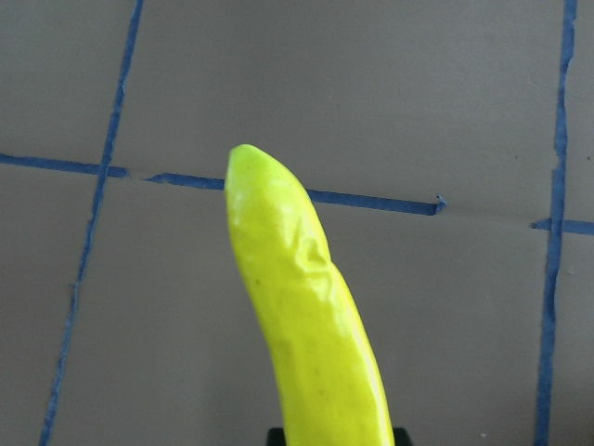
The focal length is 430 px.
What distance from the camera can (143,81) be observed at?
41.4 centimetres

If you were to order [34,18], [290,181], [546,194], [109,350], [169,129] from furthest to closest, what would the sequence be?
[34,18] > [169,129] > [109,350] > [546,194] > [290,181]

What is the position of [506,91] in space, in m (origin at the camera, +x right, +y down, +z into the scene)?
(0.176, -0.110, 0.362)

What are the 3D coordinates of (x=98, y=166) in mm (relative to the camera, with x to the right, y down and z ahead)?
(-188, -52, 406)

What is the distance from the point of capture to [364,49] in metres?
0.39

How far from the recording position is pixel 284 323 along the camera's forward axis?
136 millimetres

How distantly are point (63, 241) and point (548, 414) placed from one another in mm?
431

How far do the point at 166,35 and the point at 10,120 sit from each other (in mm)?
179

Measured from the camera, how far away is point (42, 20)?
1.452 feet

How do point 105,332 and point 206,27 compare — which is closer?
point 105,332

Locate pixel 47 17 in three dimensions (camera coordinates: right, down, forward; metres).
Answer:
(-0.259, -0.212, 0.442)

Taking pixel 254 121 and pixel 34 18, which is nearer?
pixel 254 121

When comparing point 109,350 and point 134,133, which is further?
point 134,133

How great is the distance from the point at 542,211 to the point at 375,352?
0.573 feet

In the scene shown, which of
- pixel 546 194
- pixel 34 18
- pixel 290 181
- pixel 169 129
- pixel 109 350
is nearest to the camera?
pixel 290 181

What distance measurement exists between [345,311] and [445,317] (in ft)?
0.77

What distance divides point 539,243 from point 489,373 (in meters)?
0.11

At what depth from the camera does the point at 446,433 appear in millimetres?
327

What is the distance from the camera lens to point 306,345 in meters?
0.13

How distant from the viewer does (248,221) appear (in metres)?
0.15

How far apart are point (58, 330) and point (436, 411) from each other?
13.00 inches

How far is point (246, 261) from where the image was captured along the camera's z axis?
0.480 ft

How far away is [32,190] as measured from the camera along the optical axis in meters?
0.41
